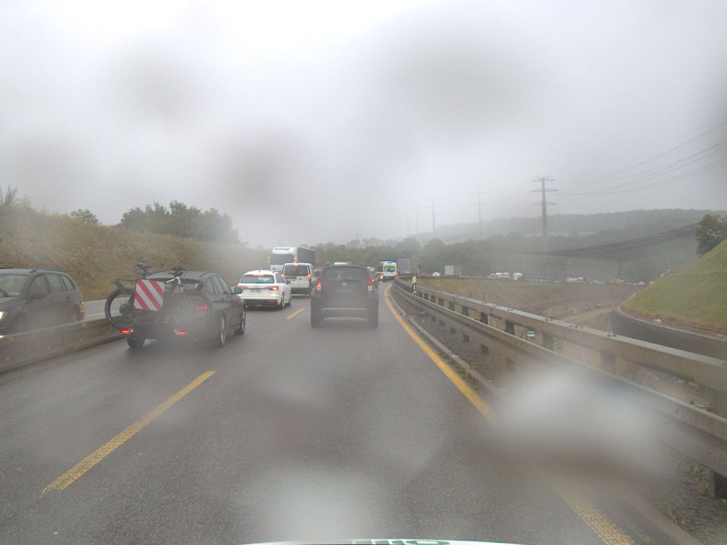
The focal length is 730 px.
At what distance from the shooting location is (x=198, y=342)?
12.9 meters

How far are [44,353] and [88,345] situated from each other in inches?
76.5

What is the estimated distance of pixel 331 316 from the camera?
18672 millimetres

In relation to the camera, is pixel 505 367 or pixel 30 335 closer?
pixel 505 367

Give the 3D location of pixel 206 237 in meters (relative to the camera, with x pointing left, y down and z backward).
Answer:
(2.74, -0.58, -12.70)

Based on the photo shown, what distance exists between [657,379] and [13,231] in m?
53.6

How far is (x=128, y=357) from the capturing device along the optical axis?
485 inches

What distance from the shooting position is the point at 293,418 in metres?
7.53

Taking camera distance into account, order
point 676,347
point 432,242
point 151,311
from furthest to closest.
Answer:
point 432,242 > point 151,311 > point 676,347

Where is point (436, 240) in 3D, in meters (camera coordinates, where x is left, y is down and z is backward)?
(-2.43, -1.03, -24.33)

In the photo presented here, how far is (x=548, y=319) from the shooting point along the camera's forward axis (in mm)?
8456

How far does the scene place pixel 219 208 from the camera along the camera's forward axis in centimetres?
1281

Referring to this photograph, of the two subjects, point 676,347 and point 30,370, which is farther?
point 30,370

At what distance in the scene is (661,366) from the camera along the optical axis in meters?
5.45

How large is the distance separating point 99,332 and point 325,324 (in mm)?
7081

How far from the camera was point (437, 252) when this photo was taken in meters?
24.4

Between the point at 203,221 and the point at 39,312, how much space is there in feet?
11.8

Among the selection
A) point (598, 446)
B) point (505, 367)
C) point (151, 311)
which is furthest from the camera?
point (151, 311)

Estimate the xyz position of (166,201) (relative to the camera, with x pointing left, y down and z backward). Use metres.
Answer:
(3.36, -1.15, -12.48)

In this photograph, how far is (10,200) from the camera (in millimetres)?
56306

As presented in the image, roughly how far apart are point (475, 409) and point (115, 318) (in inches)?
379

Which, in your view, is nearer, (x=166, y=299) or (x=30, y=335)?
(x=30, y=335)

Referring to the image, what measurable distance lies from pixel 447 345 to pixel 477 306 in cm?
131
